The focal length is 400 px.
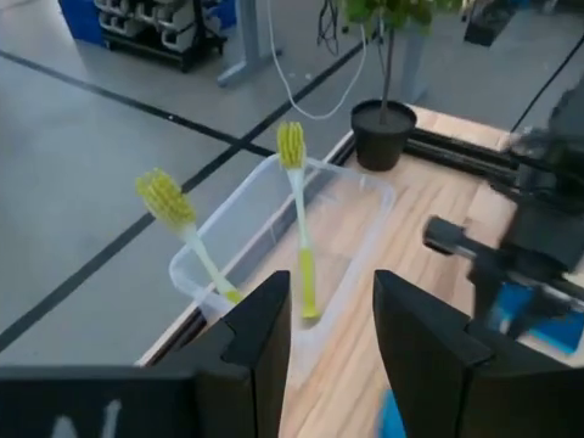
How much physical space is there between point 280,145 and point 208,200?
1.551 meters

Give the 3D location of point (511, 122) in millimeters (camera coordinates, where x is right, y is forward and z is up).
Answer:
(1370, 2426, 604)

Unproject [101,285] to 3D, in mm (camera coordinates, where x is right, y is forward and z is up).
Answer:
(-800, 1658, -278)

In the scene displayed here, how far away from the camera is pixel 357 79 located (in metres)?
2.860

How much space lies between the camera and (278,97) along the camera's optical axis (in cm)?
272.0

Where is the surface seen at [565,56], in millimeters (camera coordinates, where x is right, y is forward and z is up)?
(2136, 3026, 1271)

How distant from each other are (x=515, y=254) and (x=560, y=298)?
0.153 feet

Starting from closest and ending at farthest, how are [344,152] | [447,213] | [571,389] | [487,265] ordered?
[571,389] → [487,265] → [447,213] → [344,152]

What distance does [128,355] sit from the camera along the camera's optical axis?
1.430 m

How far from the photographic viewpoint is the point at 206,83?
2882 mm

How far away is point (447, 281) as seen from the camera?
1.905ft

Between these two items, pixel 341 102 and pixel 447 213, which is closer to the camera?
pixel 447 213

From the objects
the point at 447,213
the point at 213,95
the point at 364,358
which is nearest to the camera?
the point at 364,358

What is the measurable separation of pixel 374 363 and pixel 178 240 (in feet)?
4.825

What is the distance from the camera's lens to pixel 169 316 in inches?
60.53

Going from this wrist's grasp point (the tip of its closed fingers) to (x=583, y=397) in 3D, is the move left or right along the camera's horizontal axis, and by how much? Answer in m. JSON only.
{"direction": "right", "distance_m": 0.016}

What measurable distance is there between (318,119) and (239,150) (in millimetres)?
564

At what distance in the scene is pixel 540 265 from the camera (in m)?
0.315

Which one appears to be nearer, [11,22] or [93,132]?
[93,132]

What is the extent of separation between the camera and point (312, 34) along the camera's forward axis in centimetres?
341.2

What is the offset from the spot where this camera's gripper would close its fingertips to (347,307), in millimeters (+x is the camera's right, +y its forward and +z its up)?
(66, 443, -104)

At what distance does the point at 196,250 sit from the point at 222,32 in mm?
3373

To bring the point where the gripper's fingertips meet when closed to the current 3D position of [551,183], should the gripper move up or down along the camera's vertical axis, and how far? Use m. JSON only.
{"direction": "up", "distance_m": 0.050}

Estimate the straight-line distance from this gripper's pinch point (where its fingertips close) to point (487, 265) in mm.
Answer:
270

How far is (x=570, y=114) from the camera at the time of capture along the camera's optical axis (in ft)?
0.945

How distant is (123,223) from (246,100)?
1253 millimetres

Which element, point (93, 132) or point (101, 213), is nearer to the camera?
point (101, 213)
